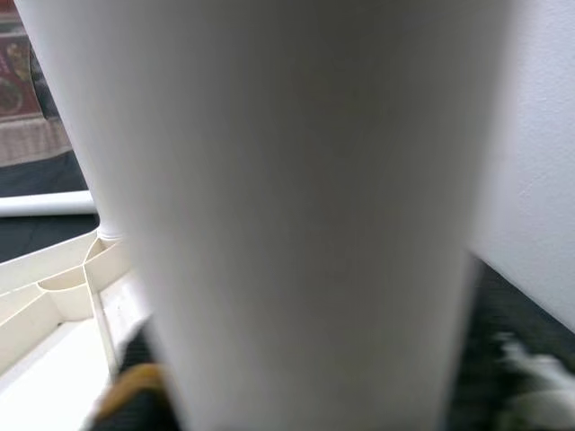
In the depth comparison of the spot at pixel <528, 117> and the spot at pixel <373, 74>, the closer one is the spot at pixel <373, 74>.
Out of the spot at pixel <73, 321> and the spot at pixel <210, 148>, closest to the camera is the spot at pixel <210, 148>.
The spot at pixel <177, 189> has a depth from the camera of 1.9 in.
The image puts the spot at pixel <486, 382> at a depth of 2.5 in.
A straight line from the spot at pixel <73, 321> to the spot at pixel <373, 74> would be 12.3 in long.
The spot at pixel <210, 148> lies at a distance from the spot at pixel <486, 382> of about 2.4 in.
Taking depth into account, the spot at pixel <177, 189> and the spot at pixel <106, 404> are 1.8 in apart.
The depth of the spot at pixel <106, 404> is 2.6 in.
